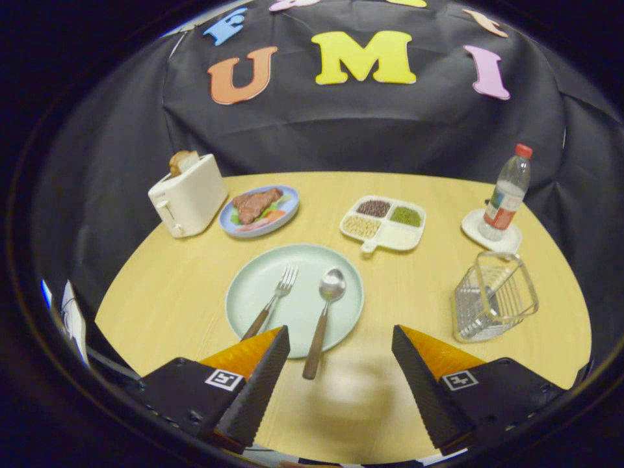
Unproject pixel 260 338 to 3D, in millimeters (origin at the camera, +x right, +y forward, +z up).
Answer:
(-38, 120, -78)

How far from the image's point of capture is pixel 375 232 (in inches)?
15.20

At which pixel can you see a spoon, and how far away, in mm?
(325, 312), 262 mm

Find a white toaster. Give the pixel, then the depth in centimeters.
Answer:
(187,194), 40.3 centimeters

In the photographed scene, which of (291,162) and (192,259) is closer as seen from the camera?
(192,259)

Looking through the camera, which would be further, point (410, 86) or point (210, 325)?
point (410, 86)

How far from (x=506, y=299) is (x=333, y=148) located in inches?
28.83

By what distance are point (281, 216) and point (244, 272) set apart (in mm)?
195

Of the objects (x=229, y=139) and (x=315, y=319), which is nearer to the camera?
(x=315, y=319)

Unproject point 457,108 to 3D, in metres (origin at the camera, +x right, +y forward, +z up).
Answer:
(0.473, 0.458, 0.515)

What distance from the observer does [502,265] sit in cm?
19.5

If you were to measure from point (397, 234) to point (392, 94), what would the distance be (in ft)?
1.89

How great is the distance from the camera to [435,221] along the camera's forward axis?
405mm

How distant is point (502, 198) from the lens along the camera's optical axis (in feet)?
0.83

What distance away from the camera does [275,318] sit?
27.6 cm

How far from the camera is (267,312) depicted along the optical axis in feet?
0.88

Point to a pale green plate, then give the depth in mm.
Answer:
(265, 286), 327 mm

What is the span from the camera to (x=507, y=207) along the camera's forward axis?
25.0 cm

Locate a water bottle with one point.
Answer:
(507,192)

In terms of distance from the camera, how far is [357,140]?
2.192 ft

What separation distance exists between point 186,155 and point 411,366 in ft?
1.95

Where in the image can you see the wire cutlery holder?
(493, 296)
